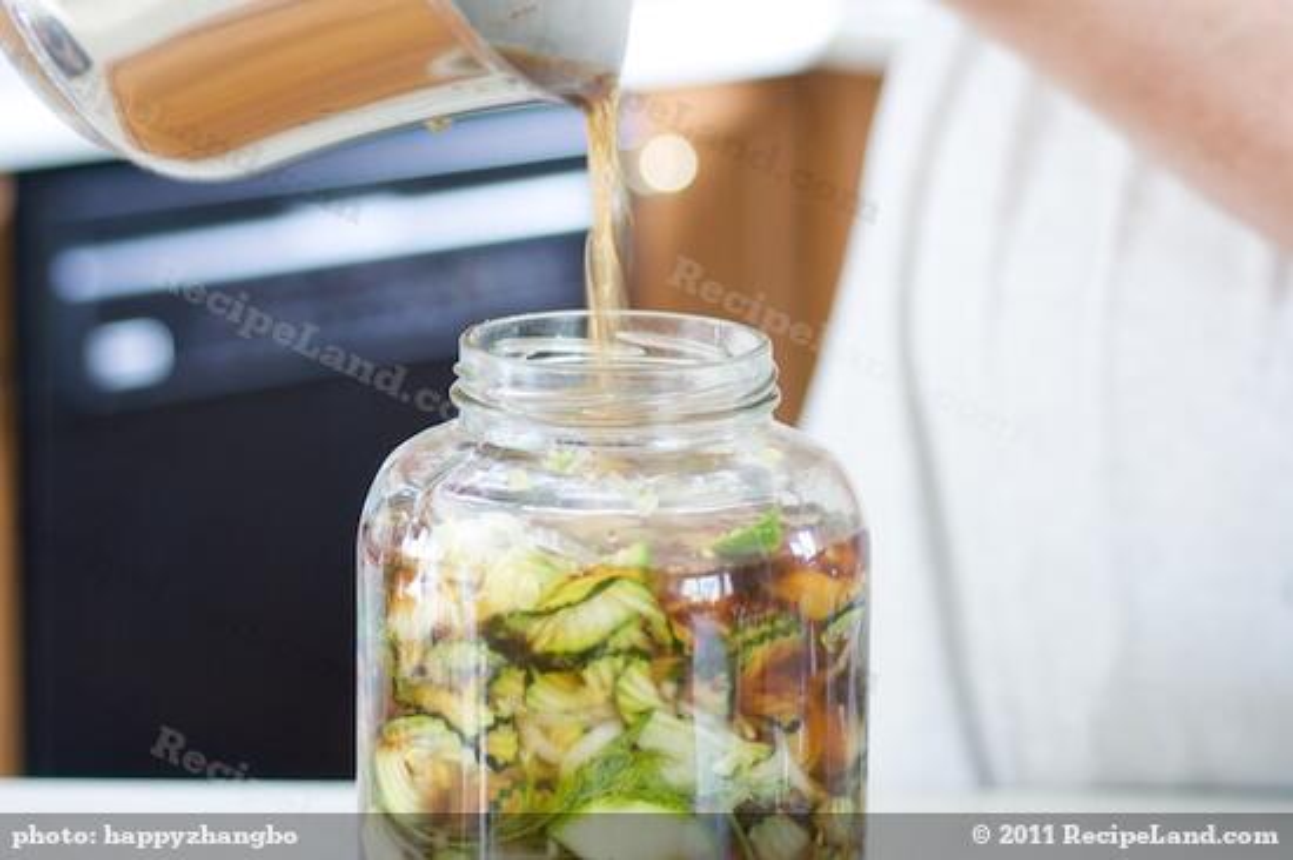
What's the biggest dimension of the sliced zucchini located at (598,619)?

1.6 inches.

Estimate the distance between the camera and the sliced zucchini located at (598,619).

40.8 inches.

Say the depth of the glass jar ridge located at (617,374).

42.6 inches.

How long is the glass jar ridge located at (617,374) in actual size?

4.1 inches.

